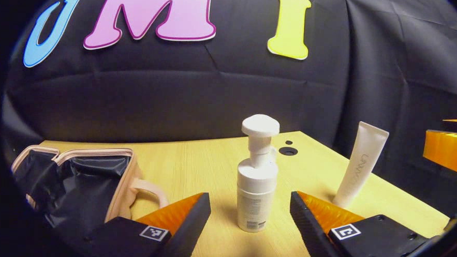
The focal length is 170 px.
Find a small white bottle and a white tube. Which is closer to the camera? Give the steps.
Small white bottle: pixel (257, 168), depth: about 15.3 cm
White tube: pixel (372, 136), depth: about 18.6 cm
Comparison: 15.3 < 18.6
Answer: small white bottle
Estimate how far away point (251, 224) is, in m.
0.181
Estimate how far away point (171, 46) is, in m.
0.343
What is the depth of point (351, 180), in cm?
21.7
